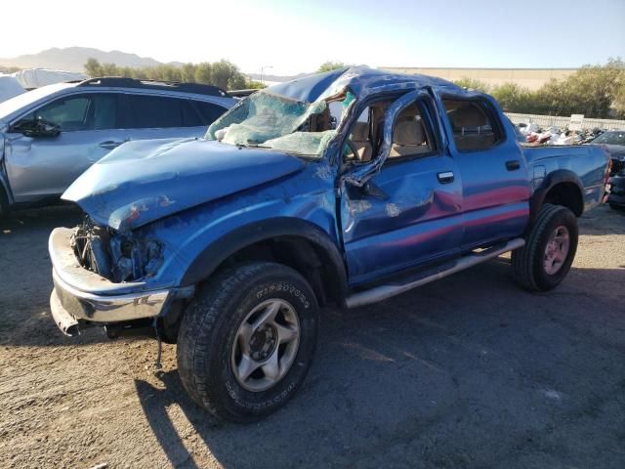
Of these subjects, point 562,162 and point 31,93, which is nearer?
point 562,162

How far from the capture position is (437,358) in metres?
3.47

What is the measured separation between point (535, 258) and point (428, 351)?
1737 millimetres

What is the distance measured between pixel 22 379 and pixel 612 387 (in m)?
3.94

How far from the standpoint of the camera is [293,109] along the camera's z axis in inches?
138

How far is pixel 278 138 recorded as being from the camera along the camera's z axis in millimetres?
3369

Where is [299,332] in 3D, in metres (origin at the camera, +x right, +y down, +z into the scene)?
(-0.08, 0.59, 2.82)

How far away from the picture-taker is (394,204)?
10.8 ft

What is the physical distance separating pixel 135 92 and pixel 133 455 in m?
5.85

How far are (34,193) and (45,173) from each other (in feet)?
1.01

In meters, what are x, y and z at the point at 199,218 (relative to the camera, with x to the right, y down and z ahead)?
(-0.61, -0.09, 2.53)

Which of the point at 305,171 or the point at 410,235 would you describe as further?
the point at 410,235

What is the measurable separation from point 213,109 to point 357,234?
5.21 metres

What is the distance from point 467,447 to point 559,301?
2.70 m

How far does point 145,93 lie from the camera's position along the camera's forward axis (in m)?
7.03

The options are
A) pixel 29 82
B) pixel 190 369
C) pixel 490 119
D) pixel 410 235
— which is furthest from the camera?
pixel 29 82

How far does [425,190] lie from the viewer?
3484 millimetres

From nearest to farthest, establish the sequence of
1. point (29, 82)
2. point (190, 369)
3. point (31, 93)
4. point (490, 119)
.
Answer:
point (190, 369), point (490, 119), point (31, 93), point (29, 82)

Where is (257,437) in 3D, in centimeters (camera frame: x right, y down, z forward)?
(-31, 112, 258)

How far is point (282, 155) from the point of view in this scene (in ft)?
9.64

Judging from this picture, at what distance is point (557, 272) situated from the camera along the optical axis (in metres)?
4.85

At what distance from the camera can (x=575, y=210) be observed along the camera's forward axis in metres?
5.12

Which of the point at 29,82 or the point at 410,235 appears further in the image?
the point at 29,82
